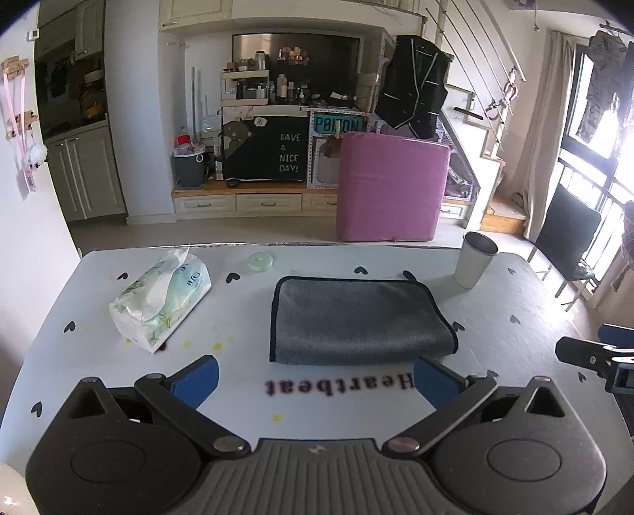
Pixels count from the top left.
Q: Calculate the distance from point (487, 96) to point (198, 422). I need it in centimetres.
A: 244.0 centimeters
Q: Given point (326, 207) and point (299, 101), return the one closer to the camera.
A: point (299, 101)
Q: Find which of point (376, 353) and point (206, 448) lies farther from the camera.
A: point (376, 353)
